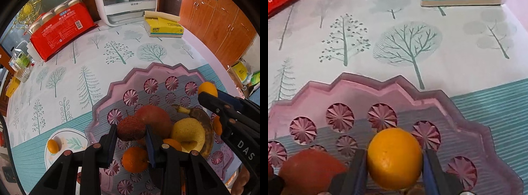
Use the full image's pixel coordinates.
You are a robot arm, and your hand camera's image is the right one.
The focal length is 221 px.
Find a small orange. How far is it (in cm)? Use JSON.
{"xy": [395, 158], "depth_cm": 10.8}
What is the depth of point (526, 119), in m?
0.207
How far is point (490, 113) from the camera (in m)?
0.221
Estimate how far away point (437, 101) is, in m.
0.165
